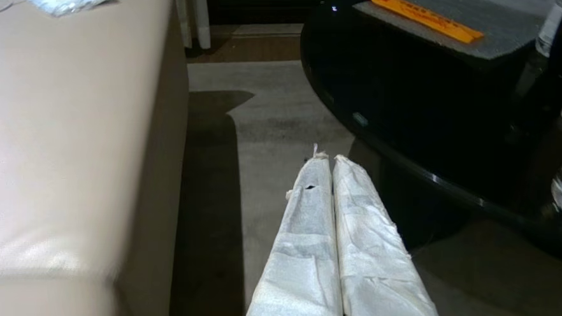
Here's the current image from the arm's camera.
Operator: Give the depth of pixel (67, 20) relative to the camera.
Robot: about 759 mm
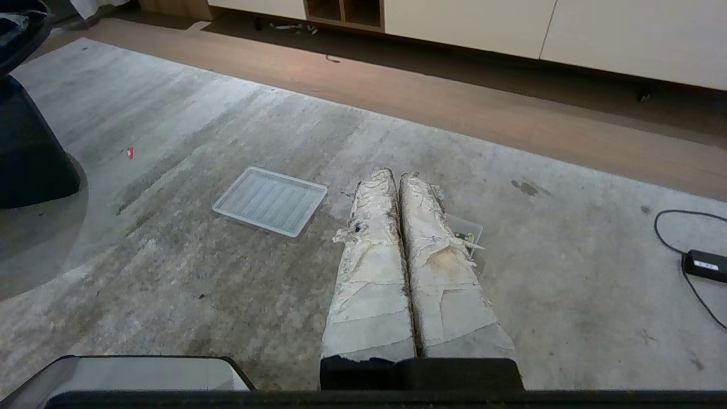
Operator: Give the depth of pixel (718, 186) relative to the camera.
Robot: about 965 mm
